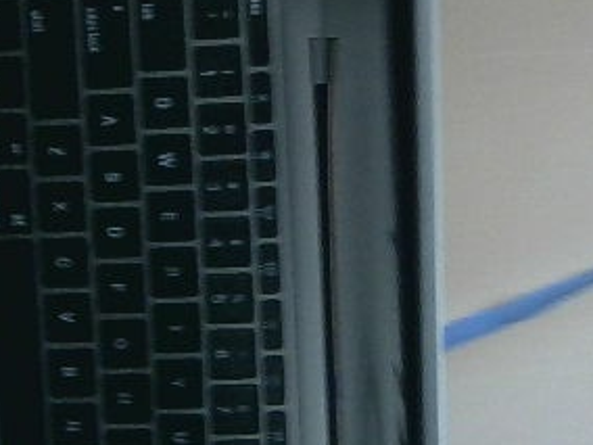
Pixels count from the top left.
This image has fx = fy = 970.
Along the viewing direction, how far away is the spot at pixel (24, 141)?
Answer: Its depth is about 31.2 centimetres.
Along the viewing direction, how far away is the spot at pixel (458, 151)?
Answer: Its depth is about 35.5 centimetres.
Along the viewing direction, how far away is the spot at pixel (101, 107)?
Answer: Its depth is about 30.7 centimetres.
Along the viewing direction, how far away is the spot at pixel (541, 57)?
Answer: Its depth is about 35.2 centimetres.
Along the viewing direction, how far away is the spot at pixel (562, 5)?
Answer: Its depth is about 34.9 centimetres.
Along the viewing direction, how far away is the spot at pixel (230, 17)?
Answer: Its depth is about 29.8 centimetres.
